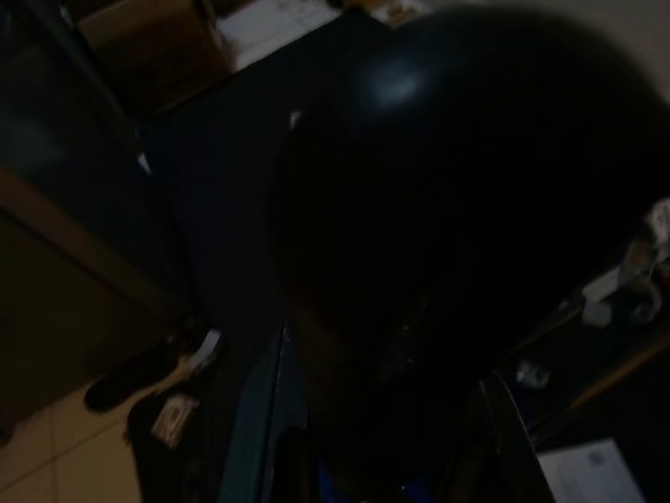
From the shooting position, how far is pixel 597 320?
2.410 ft

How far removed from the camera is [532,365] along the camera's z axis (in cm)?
72.6

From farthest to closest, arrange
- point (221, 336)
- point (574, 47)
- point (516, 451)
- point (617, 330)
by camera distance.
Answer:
point (221, 336) → point (617, 330) → point (516, 451) → point (574, 47)

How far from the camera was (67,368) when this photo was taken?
88.4 centimetres

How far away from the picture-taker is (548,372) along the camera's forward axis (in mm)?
715

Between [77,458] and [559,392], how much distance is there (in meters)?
0.94

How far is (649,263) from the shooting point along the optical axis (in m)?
0.74

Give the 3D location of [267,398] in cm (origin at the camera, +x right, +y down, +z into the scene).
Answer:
(-1.1, 2.3, 6.7)

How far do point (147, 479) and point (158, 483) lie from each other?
2.8 centimetres

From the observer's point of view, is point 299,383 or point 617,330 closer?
point 299,383

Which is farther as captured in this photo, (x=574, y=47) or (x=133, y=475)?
(x=133, y=475)

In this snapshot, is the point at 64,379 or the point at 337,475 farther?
the point at 64,379

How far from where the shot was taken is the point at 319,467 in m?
0.07

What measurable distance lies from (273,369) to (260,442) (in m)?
0.01

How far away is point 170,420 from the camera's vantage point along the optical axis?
83.7 cm

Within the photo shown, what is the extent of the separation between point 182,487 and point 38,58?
3.014ft

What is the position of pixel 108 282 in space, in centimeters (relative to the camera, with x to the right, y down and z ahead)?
(-41.6, 5.6, 77.3)

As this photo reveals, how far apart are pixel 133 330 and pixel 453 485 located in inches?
36.77

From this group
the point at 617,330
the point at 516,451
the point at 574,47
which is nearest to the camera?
the point at 574,47

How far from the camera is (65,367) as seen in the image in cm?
87.8

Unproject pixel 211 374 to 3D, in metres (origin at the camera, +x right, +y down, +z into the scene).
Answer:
(-0.258, 0.256, 0.882)

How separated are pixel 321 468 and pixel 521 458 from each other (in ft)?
0.10

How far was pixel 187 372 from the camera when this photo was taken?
2.905 ft
